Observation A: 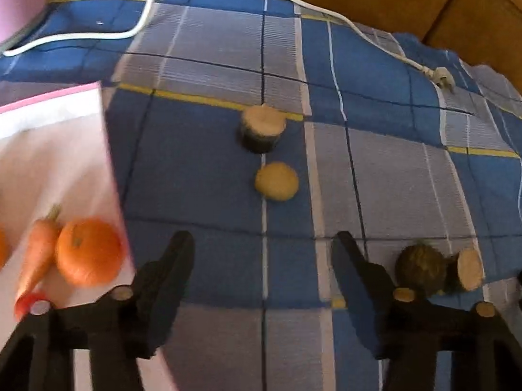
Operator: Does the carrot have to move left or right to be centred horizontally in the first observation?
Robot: right
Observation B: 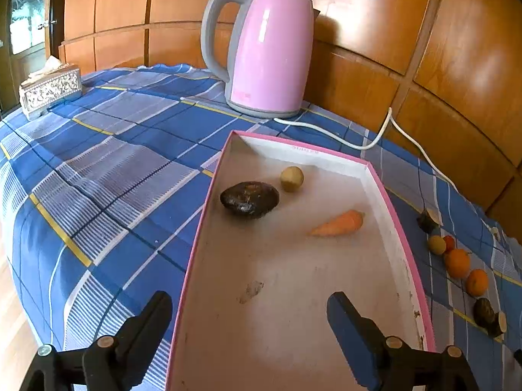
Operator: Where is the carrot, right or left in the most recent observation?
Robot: right
